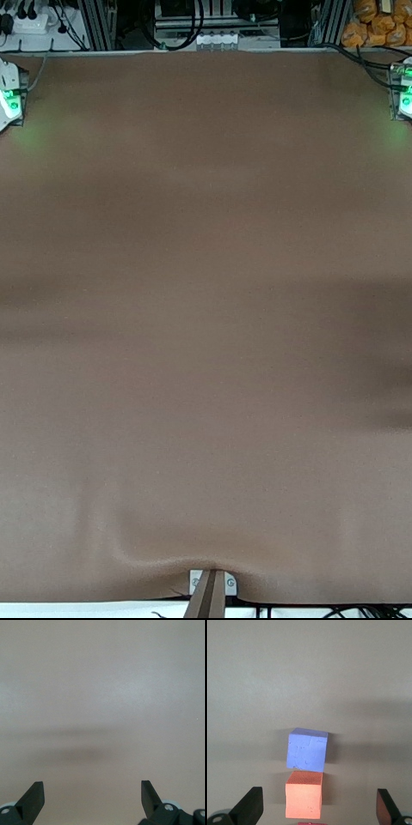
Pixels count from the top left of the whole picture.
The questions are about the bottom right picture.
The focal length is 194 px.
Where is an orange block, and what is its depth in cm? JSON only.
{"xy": [304, 794], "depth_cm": 32.3}
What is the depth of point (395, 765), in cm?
37.5
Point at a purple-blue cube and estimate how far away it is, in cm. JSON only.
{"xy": [307, 749], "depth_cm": 31.4}
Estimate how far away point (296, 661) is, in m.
0.35
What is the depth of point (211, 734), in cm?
37.1
